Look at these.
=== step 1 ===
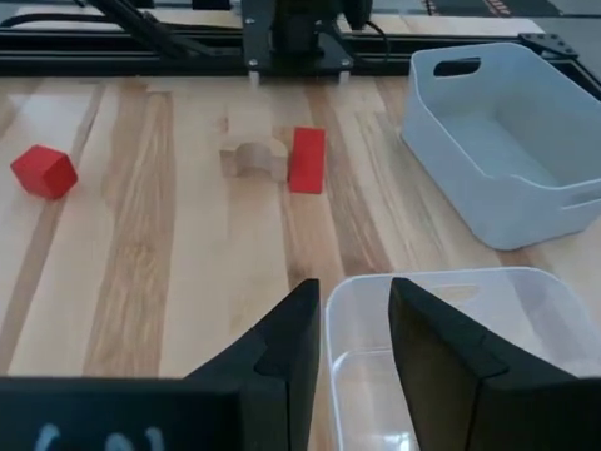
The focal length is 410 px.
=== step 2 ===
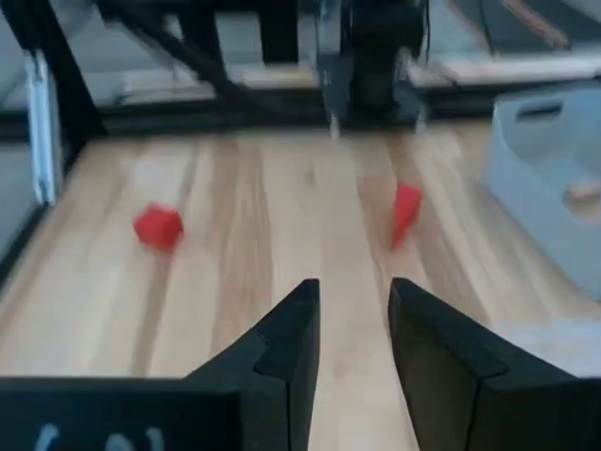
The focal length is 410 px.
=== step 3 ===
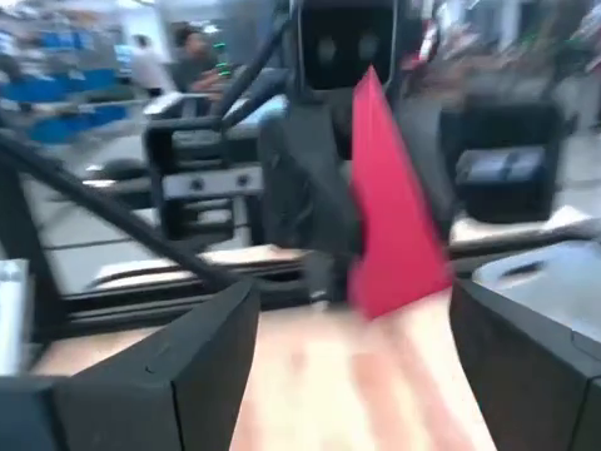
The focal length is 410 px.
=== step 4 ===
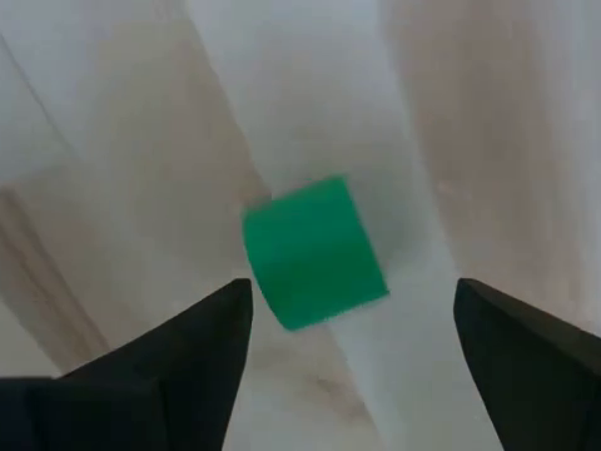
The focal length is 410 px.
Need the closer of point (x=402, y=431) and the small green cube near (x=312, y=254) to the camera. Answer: the small green cube near (x=312, y=254)
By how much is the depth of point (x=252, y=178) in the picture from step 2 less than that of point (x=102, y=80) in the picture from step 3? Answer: 3416 millimeters
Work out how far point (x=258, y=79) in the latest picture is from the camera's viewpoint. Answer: around 103 millimeters
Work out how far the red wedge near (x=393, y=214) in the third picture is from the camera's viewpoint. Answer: around 107 millimeters
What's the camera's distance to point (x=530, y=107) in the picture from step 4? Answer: around 106 millimeters
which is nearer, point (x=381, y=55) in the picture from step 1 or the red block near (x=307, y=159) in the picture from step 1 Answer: the red block near (x=307, y=159) in the picture from step 1
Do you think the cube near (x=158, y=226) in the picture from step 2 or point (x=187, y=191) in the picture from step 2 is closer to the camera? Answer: the cube near (x=158, y=226) in the picture from step 2
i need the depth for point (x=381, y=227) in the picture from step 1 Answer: around 341 millimeters
